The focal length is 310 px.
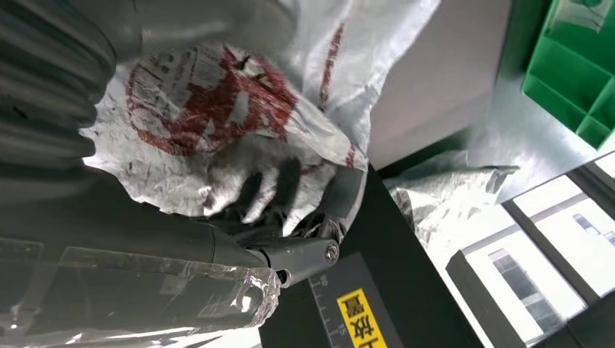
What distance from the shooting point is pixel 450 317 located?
0.214m

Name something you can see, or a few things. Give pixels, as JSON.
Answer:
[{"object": "wrapper", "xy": [218, 123]}]
